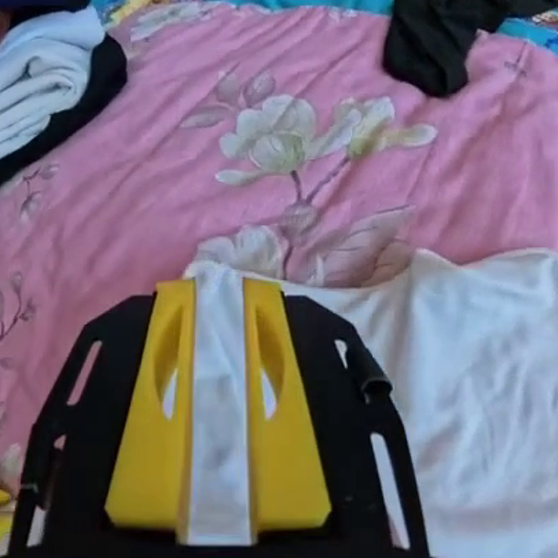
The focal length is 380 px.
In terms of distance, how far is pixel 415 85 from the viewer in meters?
0.274

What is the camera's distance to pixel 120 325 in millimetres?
91

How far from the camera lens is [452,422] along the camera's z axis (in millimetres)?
174

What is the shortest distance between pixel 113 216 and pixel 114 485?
0.861ft

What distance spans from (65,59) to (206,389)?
1.198 feet

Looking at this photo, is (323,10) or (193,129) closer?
(193,129)

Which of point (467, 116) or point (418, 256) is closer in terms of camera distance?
point (418, 256)

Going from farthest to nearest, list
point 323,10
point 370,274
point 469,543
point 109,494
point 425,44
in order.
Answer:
point 323,10 → point 425,44 → point 370,274 → point 469,543 → point 109,494

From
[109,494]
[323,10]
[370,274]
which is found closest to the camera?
[109,494]

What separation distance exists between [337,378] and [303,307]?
0.026 m

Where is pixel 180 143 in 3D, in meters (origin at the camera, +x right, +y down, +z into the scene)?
(-0.080, -0.114, 0.305)

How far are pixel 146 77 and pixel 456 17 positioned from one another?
1.060 feet

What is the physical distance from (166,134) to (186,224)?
0.107 meters

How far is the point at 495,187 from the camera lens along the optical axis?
0.718ft

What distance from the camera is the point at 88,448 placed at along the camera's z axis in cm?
6.3

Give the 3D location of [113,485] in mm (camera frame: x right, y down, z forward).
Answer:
(-28, 37, 58)

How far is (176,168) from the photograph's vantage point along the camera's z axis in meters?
0.292

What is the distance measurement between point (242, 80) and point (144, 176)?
12.8 centimetres

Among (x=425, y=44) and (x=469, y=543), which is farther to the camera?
(x=425, y=44)

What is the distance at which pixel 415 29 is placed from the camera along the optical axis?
0.999 ft

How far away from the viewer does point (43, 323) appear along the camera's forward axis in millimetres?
253

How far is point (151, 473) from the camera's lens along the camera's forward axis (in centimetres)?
6.2

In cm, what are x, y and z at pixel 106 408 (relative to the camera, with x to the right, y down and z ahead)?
(-3.5, 2.7, 7.1)
